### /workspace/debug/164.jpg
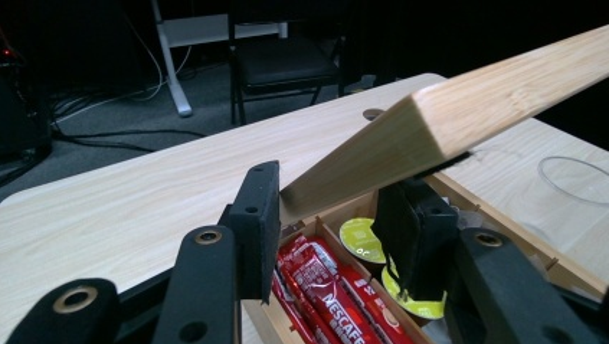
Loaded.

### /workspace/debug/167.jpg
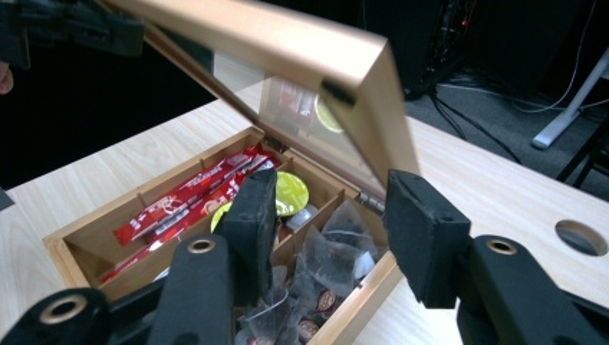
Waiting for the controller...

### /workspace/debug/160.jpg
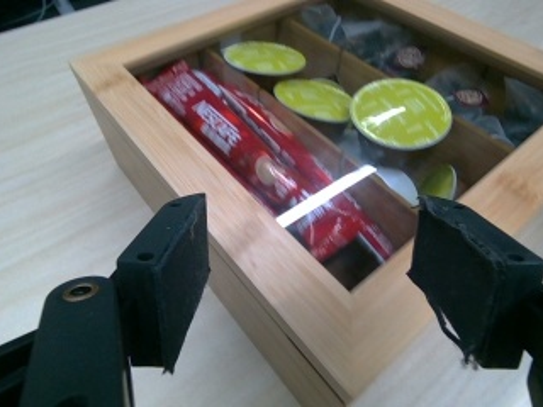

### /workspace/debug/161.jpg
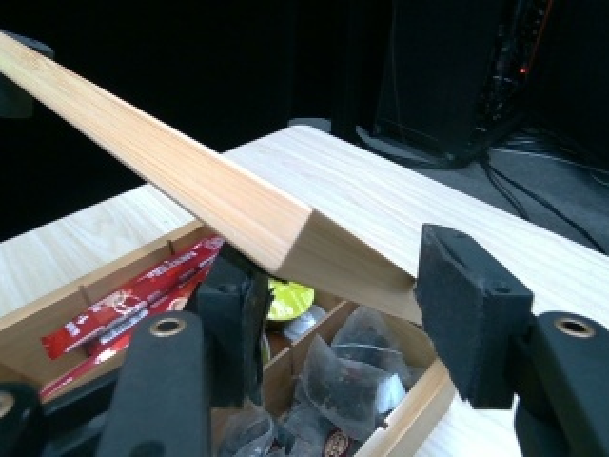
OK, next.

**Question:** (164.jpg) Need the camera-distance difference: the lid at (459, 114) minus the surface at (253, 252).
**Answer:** -0.1 feet

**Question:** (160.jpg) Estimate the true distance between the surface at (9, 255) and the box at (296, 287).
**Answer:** 0.7 feet

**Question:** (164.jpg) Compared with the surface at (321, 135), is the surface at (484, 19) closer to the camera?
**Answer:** no

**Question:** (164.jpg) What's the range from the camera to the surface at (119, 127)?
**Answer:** 5.3 feet

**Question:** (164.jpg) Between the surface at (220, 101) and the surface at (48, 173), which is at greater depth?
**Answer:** the surface at (220, 101)

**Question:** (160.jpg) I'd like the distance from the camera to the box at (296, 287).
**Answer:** 0.4 feet

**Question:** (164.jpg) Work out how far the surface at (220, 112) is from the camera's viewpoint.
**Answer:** 5.8 feet

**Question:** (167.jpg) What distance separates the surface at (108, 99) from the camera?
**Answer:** 2.5 feet

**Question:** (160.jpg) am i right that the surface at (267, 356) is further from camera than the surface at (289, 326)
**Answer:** yes

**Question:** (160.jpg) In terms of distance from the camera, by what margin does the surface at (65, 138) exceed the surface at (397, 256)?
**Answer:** 0.6 feet

